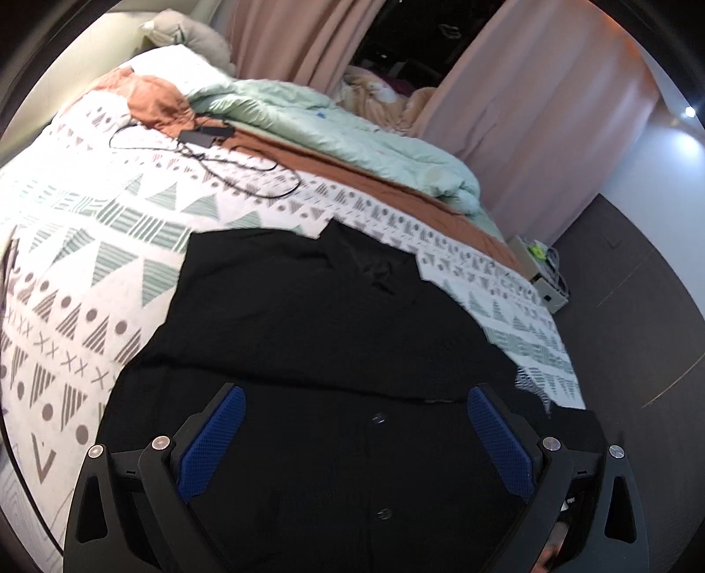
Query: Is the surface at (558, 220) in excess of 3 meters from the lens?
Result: No.
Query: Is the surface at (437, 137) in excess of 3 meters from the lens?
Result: No.
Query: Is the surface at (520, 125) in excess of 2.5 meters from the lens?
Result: No.
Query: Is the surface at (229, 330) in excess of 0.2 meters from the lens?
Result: Yes.
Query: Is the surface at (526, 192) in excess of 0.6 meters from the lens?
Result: Yes.
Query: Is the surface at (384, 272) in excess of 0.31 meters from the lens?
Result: Yes.
